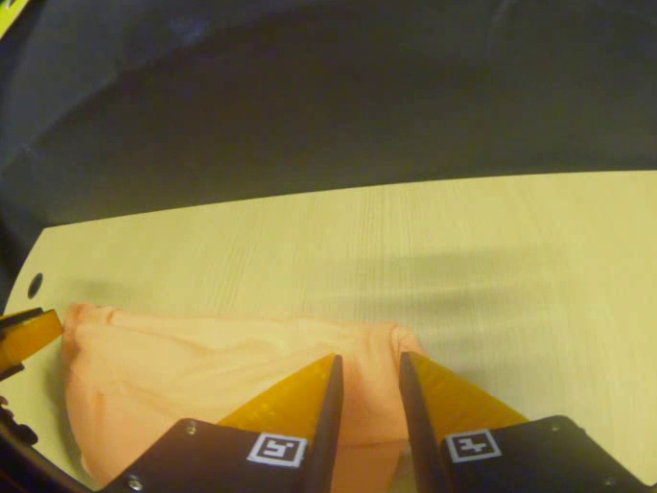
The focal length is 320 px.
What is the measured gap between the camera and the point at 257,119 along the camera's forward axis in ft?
0.949

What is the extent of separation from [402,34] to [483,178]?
194 millimetres

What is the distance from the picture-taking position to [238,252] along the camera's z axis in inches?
12.44

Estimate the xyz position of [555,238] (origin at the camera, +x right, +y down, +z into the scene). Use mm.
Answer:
(202, -5, 221)

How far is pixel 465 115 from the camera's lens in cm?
24.2

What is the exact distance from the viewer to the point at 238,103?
277 mm

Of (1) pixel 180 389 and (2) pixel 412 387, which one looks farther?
(1) pixel 180 389

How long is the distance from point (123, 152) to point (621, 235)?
2.012ft

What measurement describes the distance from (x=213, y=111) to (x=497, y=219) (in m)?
0.320

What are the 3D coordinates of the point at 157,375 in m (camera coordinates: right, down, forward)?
(-0.154, 0.129, 0.219)

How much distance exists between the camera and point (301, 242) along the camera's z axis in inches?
12.01

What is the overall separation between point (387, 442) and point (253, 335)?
134 millimetres

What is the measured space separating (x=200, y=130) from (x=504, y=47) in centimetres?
33.0

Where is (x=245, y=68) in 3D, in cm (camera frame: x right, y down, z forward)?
(-8.8, -19.1, 24.4)

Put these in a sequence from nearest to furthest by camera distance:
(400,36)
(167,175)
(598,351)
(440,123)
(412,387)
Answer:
(412,387) → (598,351) → (400,36) → (440,123) → (167,175)

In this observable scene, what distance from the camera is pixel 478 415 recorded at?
0.271 ft

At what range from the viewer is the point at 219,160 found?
34.2 cm

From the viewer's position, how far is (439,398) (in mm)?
100

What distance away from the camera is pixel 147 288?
31.0 cm

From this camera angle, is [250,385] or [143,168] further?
[143,168]

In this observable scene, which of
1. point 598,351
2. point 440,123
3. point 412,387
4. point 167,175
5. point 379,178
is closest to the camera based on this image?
point 412,387

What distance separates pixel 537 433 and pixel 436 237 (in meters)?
0.222

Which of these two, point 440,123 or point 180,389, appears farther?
point 440,123
